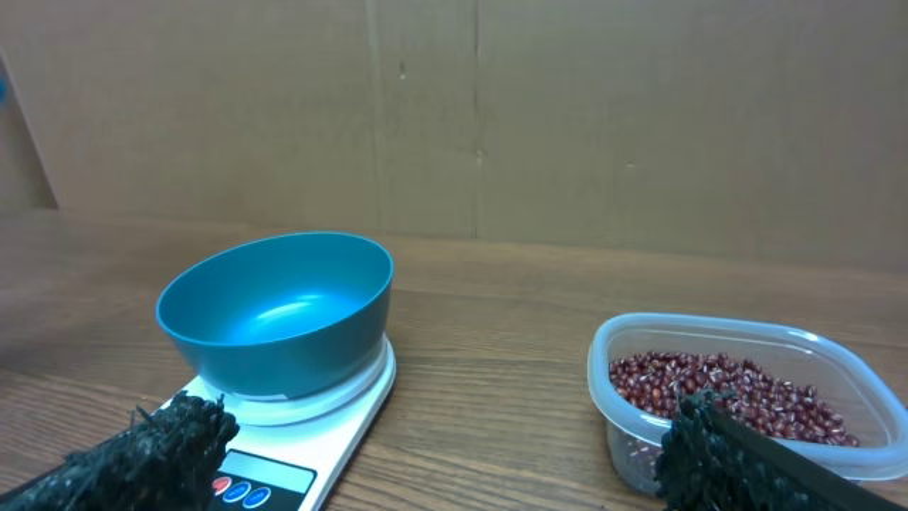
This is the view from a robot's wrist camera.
### Suppose the photo fades out column by column, beginning on the right. Is the white scale at 291,449 gone before the middle of the picture?
no

### To back away from the bowl at 273,312, should the gripper move toward the left or right side of the image?
right

### Would a gripper starting at the left edge of the image have more or less risk of hitting the white scale at 291,449 than one at the right edge?
more

### After mirroring the image left-to-right, is the bowl at 273,312 on the left or right side?
right

